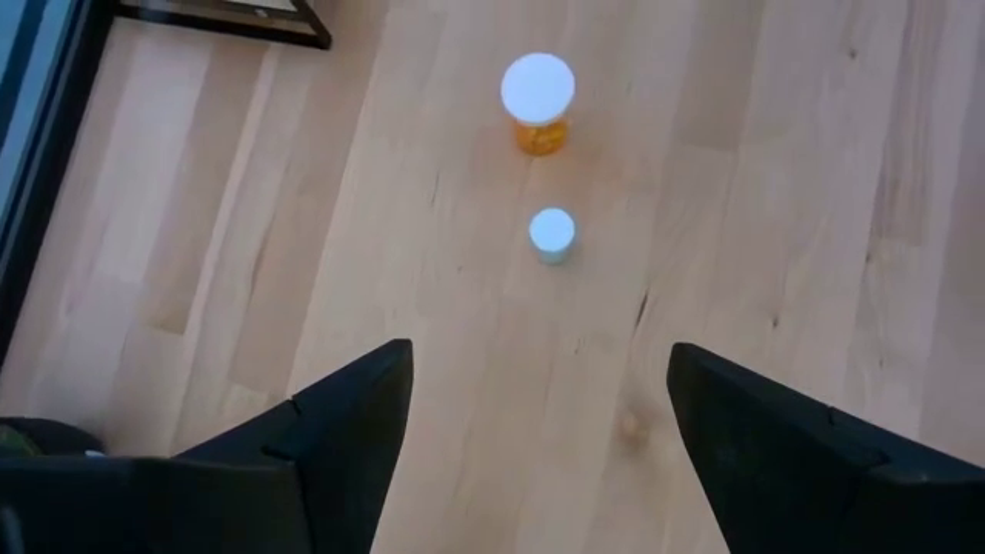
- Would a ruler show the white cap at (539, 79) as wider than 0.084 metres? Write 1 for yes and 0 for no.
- 0
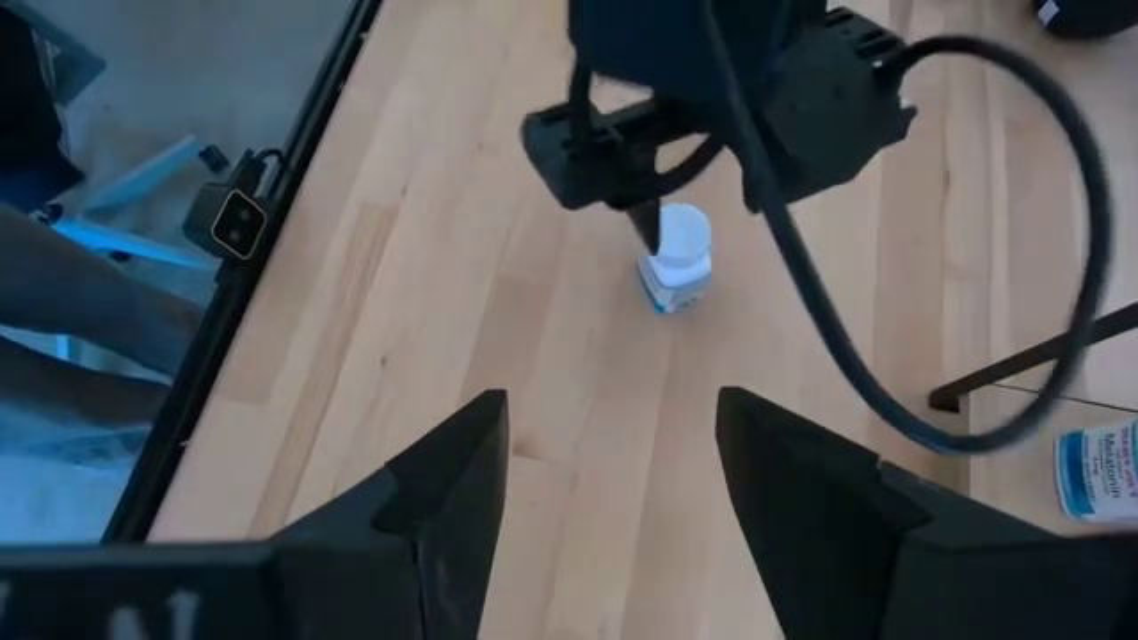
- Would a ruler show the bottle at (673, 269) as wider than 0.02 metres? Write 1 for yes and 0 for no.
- 1
